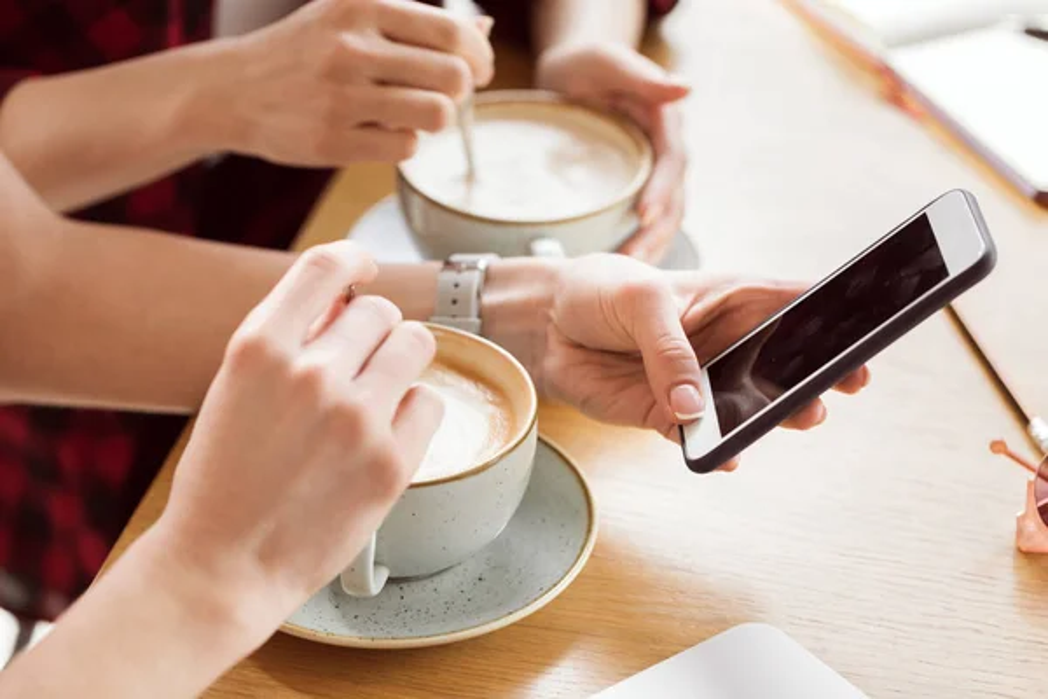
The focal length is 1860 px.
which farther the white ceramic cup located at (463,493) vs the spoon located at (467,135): The spoon.
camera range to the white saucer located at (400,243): 845 mm.
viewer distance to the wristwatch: 778 mm.
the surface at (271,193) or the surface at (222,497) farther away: The surface at (271,193).
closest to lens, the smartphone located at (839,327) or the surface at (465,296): The smartphone located at (839,327).
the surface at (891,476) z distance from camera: 718 mm.
